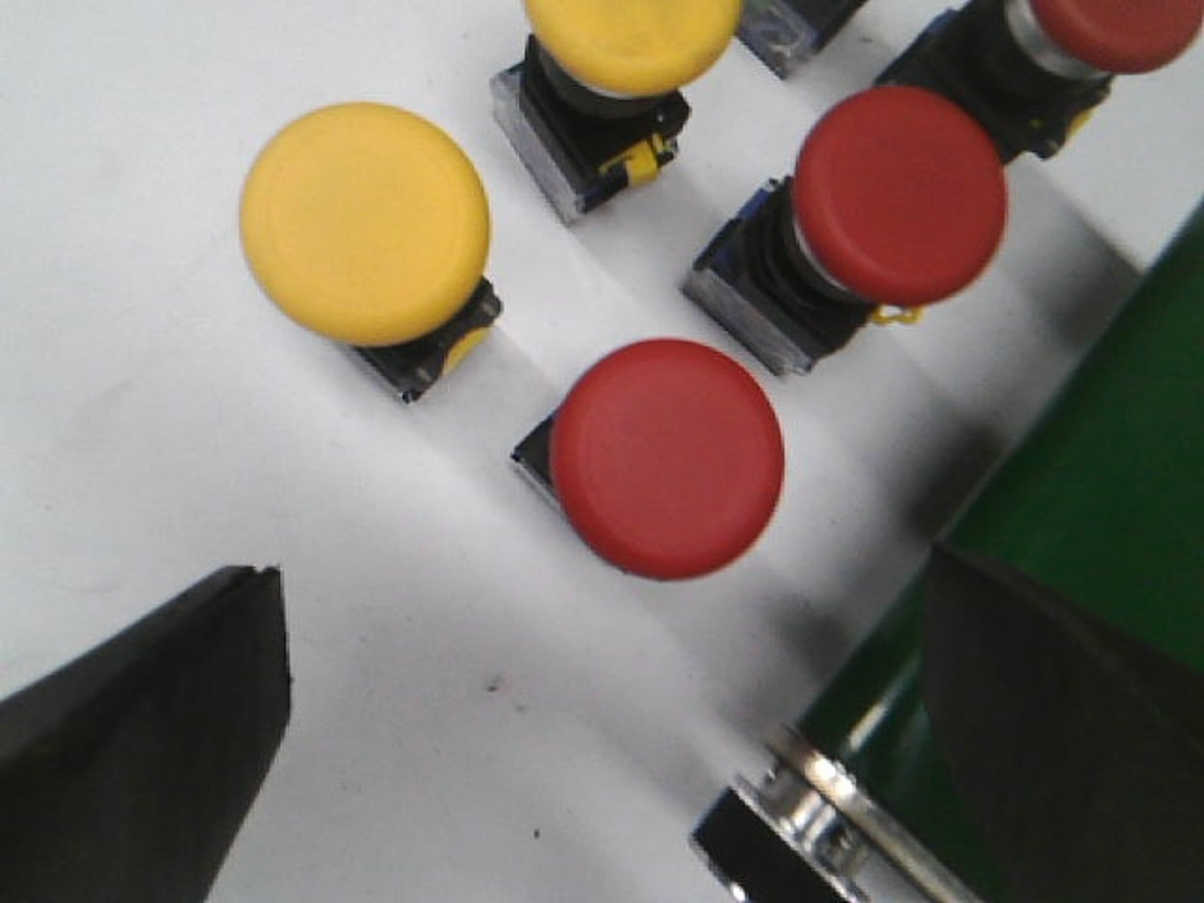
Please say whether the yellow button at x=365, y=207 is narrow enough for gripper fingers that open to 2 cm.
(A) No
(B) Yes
(A) No
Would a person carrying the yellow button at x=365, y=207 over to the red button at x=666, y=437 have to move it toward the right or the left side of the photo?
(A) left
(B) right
(B) right
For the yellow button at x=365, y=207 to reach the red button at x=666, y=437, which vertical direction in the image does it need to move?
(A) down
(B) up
(A) down
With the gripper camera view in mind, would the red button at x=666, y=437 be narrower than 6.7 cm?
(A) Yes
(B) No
(A) Yes
